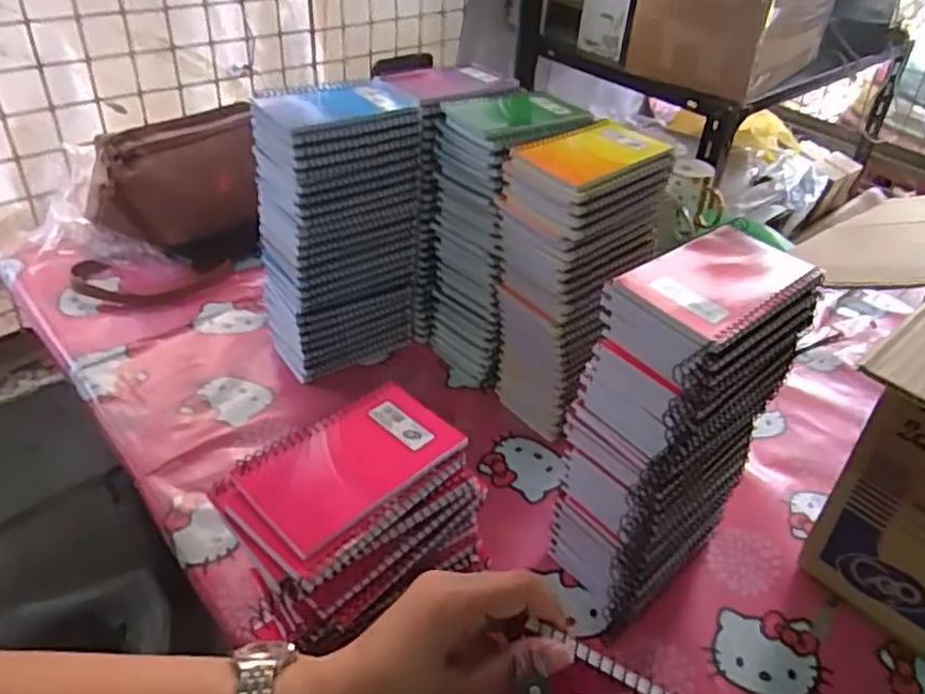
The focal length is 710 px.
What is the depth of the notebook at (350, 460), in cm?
47.0
